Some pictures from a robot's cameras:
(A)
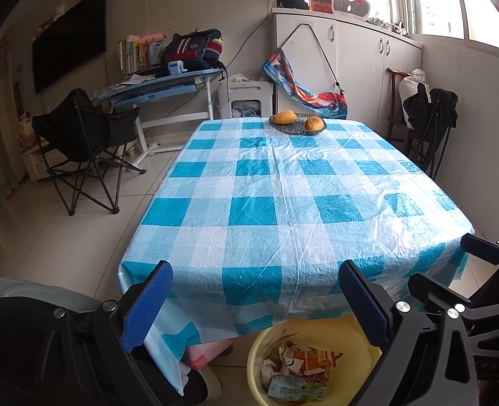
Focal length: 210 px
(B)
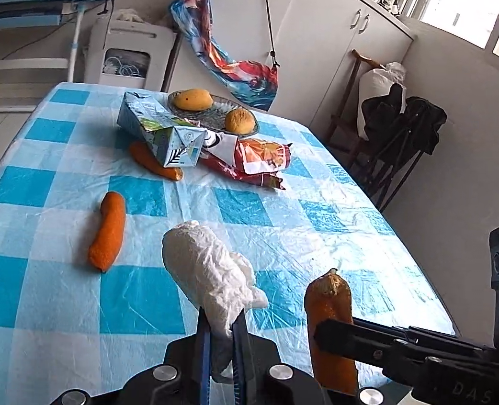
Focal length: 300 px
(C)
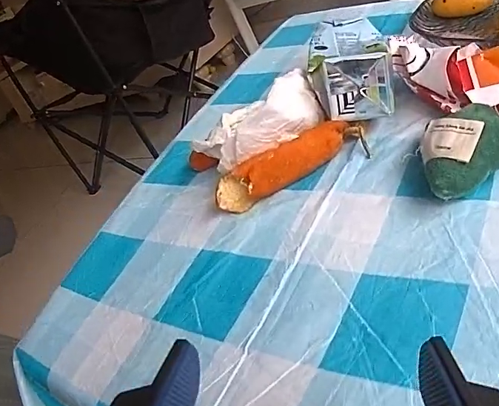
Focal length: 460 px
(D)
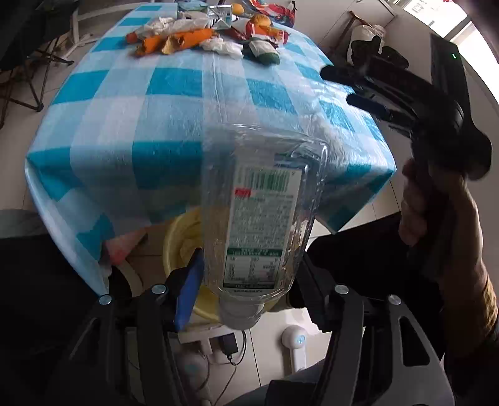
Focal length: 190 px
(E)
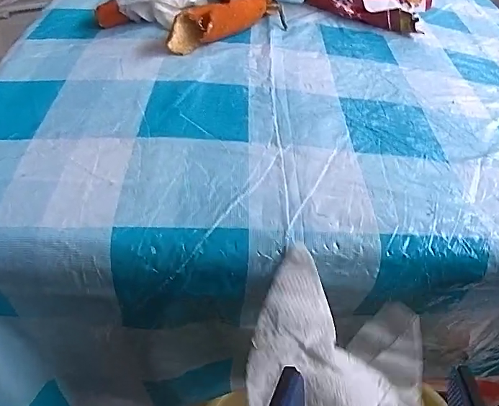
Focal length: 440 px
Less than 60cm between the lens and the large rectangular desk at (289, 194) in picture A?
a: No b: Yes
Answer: b: Yes
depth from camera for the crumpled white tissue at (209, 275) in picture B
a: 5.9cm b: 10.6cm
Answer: b: 10.6cm
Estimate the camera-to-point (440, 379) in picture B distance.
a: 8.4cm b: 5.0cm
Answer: a: 8.4cm
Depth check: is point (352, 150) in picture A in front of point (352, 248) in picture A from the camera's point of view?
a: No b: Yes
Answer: a: No
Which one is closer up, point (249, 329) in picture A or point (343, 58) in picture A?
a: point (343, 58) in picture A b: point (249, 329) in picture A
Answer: b: point (249, 329) in picture A
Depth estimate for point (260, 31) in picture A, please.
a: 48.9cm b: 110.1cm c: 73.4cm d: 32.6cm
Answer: b: 110.1cm
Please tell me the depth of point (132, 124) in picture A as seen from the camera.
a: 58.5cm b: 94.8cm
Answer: b: 94.8cm
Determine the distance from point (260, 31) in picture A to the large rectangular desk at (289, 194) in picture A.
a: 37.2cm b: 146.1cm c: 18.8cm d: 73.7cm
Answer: b: 146.1cm
